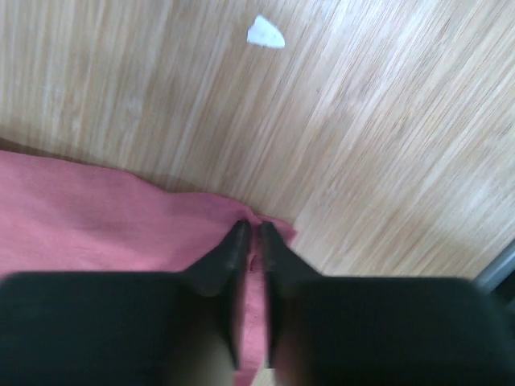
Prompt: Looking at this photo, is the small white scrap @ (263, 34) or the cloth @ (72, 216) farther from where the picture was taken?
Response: The cloth.

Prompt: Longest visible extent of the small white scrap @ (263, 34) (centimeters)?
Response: 1.2 cm.

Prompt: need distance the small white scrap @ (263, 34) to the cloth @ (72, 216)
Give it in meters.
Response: 0.113 m.

